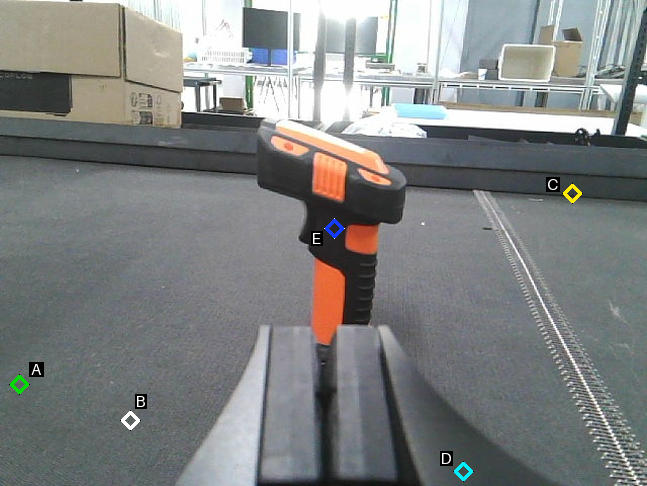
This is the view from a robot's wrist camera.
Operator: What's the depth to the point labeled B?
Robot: approximately 32.6 cm
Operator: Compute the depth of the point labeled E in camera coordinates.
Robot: approximately 32.4 cm
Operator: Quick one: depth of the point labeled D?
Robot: approximately 6.9 cm
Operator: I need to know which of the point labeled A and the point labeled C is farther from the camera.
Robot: the point labeled C
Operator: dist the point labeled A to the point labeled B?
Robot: approximately 9.4 cm
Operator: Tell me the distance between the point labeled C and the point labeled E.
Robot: approximately 71.3 cm
